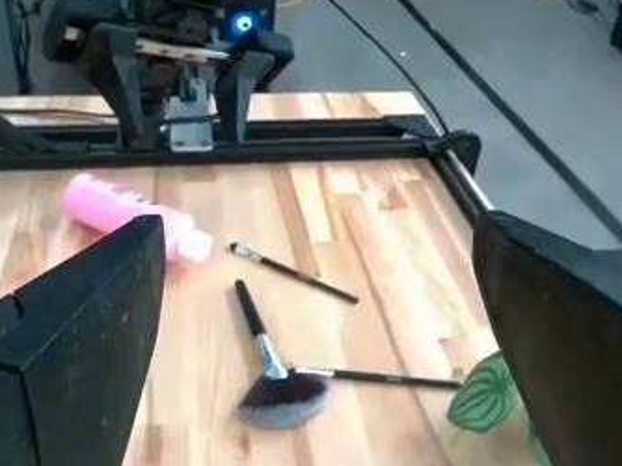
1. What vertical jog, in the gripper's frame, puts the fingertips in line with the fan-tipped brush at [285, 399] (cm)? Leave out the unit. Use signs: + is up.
-29.1
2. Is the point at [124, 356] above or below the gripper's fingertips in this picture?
below
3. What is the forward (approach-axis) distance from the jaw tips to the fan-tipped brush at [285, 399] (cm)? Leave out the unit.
27.0
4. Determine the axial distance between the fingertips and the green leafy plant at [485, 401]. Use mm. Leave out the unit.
224
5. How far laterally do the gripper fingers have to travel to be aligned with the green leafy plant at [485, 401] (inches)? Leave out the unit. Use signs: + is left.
-5.1
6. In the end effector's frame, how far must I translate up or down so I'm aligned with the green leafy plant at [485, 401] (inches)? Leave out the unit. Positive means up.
-9.8
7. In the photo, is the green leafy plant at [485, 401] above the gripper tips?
no
